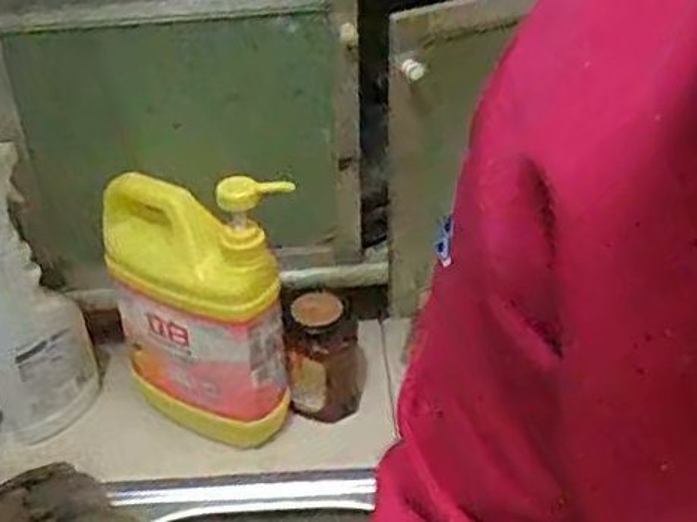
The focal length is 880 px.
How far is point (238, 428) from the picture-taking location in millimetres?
725

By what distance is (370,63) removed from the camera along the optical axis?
68.2 centimetres

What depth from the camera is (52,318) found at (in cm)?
70.1

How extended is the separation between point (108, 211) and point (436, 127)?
253mm

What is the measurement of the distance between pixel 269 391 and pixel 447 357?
320mm

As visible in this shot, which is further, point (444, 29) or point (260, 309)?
point (260, 309)

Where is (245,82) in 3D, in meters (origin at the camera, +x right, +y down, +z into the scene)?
(-0.083, -0.143, 0.702)

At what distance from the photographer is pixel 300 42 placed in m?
0.681

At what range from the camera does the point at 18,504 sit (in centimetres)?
65.3

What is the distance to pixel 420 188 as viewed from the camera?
0.645 m

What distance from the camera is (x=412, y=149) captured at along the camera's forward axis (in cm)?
62.3

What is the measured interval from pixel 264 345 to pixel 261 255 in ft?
0.277

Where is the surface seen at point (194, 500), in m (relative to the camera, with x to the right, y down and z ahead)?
(-0.121, 0.188, 0.685)

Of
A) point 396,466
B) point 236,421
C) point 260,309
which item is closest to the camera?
point 396,466

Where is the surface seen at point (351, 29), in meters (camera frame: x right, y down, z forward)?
(0.002, -0.170, 0.645)

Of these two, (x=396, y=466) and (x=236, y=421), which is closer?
(x=396, y=466)

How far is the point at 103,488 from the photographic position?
68.4cm

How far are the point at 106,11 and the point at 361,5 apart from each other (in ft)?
0.596

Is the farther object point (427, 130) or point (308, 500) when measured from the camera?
point (308, 500)

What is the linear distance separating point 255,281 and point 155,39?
0.191 m

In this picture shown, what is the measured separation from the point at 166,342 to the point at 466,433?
339mm

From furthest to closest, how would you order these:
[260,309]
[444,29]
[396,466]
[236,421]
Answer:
1. [236,421]
2. [260,309]
3. [444,29]
4. [396,466]

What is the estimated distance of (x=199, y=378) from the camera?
27.54 inches
